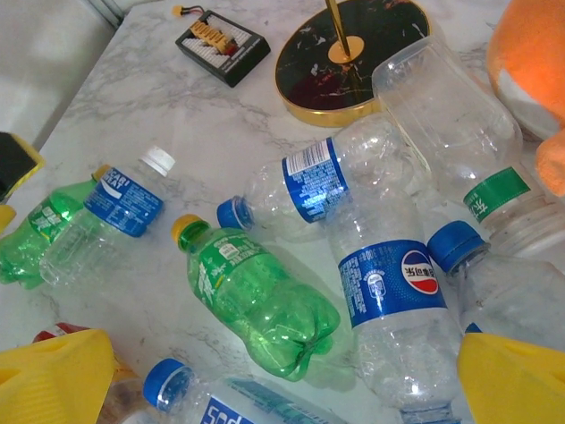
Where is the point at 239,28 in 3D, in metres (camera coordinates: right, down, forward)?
(-0.054, -0.228, 0.437)

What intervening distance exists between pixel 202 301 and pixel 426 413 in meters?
0.159

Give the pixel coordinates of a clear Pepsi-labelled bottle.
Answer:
(391, 292)

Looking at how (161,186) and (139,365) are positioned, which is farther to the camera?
(161,186)

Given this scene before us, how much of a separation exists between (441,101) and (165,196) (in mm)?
283

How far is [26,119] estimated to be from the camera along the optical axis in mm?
592

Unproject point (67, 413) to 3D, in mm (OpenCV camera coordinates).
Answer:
(-47, 44, 76)

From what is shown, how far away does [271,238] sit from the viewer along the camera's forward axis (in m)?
0.297

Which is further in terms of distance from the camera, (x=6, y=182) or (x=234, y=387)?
(x=6, y=182)

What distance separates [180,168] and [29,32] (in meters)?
0.430

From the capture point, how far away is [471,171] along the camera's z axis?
0.724ft

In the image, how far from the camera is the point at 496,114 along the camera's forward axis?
0.725 ft

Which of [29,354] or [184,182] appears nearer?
[29,354]

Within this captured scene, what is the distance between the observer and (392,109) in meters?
0.256

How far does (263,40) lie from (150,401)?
0.375 m

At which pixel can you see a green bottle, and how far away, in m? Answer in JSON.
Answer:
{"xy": [266, 297], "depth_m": 0.222}

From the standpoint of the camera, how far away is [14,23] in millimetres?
559

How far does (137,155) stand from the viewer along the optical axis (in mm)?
439

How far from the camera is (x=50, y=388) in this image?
0.070 meters
